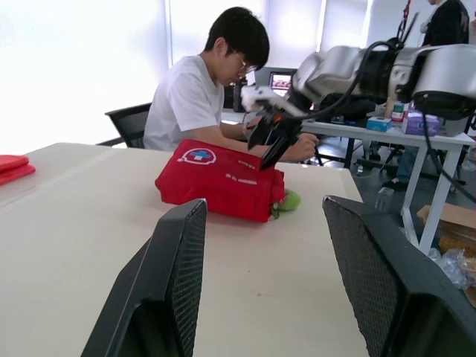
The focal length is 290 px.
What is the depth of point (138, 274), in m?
0.063
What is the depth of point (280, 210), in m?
0.477
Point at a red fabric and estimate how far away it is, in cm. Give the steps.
Pixel: (224, 176)
Edges: (164, 168), (284, 192)
Size in the image = sqrt((284 - 164)**2 + (192 - 168)**2) = 122 px
Actual size ~ 18.8 cm
Depth = focal length * actual size / size in the image = 290 * 18.8 / 122 = 44.7 cm
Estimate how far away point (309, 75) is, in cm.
40.0
